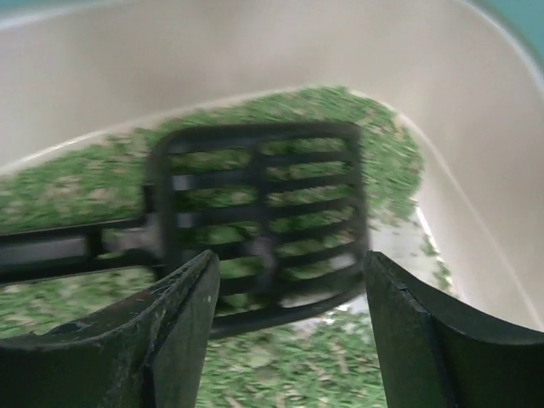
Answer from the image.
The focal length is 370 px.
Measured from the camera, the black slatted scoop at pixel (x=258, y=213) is 17 centimeters away.
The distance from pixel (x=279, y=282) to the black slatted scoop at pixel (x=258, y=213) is 4 centimeters.
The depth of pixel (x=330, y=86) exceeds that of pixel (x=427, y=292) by 10 centimeters.
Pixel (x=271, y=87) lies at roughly 19 centimeters from the camera.
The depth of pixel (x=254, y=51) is 16 centimeters.
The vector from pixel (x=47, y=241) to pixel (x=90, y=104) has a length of 7 centimeters.
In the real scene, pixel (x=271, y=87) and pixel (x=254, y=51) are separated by 3 centimeters, point to point.
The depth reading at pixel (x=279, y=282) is 18 centimeters.
